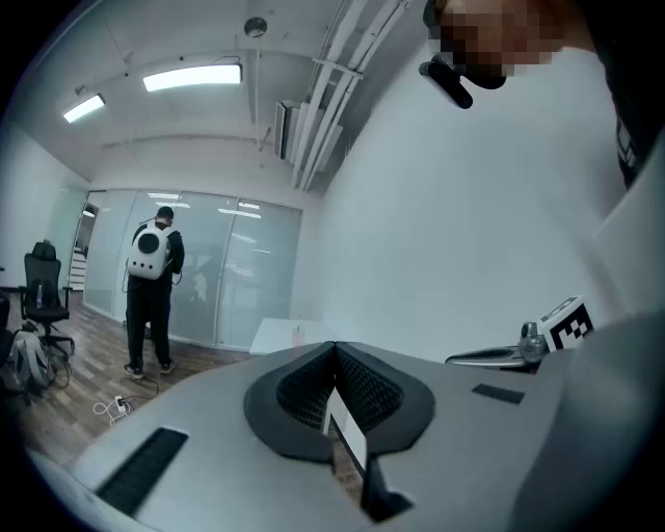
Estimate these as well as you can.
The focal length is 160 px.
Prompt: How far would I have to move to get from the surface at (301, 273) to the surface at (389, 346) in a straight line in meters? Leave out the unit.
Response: 1.92

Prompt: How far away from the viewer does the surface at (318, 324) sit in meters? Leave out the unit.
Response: 1.44

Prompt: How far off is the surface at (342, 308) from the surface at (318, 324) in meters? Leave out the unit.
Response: 0.39

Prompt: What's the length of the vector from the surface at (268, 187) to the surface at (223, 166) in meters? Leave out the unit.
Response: 0.93

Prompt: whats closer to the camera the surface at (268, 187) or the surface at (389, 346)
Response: surface at (389, 346)

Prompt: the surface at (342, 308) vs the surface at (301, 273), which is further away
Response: surface at (301, 273)

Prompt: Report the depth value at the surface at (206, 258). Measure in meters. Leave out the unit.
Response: 1.97

